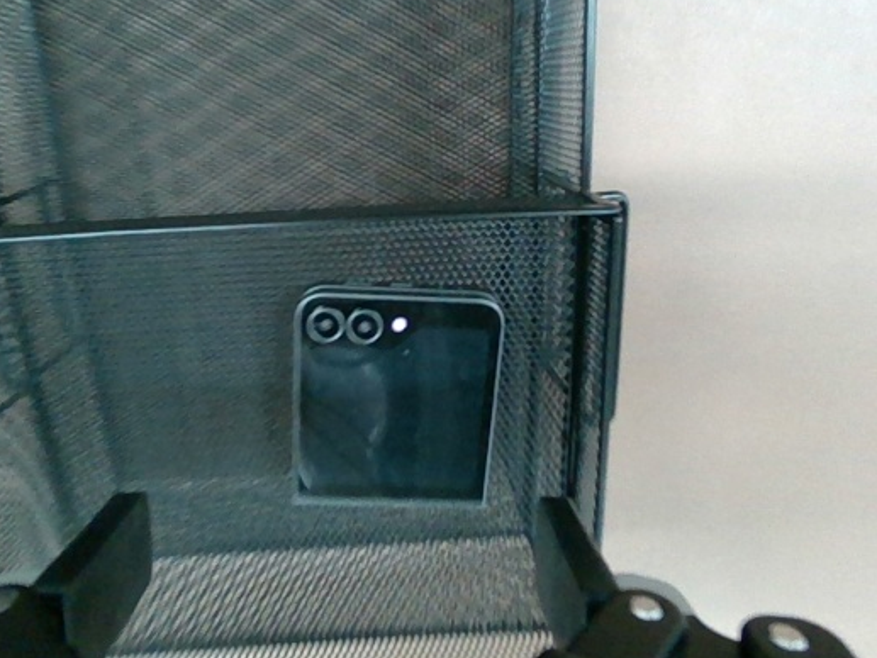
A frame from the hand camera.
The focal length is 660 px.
[request] Estimate the distance between the fingertips and the small black phone. Use m.
[reply] 0.073 m.
